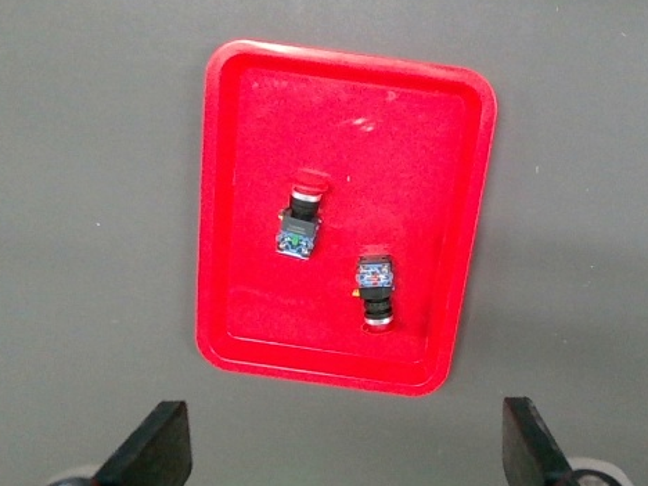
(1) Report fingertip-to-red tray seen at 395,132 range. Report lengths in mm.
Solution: approx. 380 mm
